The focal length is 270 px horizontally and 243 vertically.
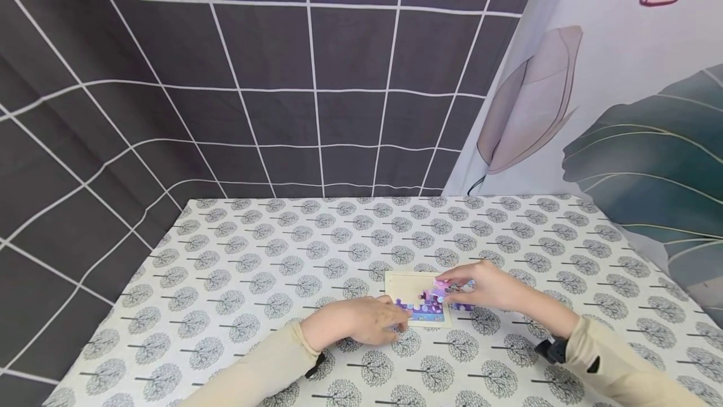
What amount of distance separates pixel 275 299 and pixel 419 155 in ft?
1.42

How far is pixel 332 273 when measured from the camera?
52.1 centimetres

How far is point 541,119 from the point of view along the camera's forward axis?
502mm

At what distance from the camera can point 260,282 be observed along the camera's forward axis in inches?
19.84

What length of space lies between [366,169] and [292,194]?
0.20 metres

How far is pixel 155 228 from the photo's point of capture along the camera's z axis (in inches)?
22.15

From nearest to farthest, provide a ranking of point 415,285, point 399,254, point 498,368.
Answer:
point 498,368
point 415,285
point 399,254

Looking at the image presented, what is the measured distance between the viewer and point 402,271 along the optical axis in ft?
1.71

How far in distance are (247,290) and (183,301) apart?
0.360 ft

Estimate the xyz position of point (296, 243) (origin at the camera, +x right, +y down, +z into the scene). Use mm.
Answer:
(-133, 96, 576)

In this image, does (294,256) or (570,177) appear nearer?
(294,256)

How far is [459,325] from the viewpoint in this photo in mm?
444

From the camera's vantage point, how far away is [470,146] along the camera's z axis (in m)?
0.56

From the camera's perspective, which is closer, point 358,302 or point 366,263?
point 358,302

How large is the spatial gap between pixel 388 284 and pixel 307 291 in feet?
0.50

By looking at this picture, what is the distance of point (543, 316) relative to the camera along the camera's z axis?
13.49 inches

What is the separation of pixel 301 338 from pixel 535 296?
1.021 ft

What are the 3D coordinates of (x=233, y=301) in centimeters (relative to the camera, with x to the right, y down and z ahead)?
(-22.4, 19.8, 47.9)

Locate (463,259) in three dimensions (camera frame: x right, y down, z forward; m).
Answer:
(0.218, 0.127, 0.545)

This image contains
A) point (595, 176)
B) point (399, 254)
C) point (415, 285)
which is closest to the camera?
point (415, 285)

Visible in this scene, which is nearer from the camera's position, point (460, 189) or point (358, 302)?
point (358, 302)

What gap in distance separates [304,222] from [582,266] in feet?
1.92

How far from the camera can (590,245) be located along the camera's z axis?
0.56 meters
